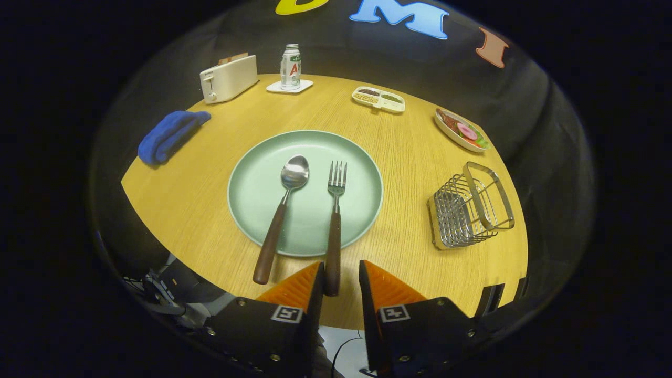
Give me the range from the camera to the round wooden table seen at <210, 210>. I'd estimate 0.196 m.
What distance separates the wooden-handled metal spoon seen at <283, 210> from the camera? The wooden-handled metal spoon seen at <283, 210> sits about 0.187 m away.
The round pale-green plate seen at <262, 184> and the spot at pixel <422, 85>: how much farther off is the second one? The spot at pixel <422, 85> is 0.271 m farther back.
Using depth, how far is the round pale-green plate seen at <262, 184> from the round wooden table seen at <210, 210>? Around 0.094 m, point to point.
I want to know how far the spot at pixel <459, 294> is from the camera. It's 0.166 m away.
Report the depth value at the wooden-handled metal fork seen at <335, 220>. 0.192 m.
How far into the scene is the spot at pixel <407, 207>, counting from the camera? 0.243 m from the camera.
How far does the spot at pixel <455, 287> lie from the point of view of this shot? The spot at pixel <455, 287> sits about 0.173 m away.
